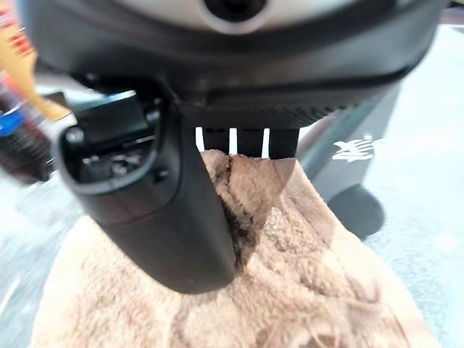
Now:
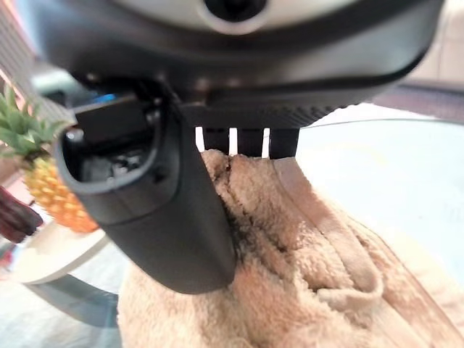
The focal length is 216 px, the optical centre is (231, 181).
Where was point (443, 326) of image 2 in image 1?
out of view
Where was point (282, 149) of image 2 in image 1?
on the gripper
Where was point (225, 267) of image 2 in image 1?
moved
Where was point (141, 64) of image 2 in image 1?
on the gripper
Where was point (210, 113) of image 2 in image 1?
on the gripper
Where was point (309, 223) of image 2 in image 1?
moved
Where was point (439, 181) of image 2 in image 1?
out of view
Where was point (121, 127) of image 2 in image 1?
on the gripper
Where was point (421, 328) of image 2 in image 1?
out of view
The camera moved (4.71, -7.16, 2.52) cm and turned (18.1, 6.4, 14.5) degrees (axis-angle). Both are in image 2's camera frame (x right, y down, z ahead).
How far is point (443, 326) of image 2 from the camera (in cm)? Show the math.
Same point in image 1: out of view, so can't triangulate
Estimated depth ≈ 8.4 cm
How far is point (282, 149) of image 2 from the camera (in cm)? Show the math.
Same point in image 1: it moves with the camera, so can't triangulate
Estimated depth ≈ 11.1 cm
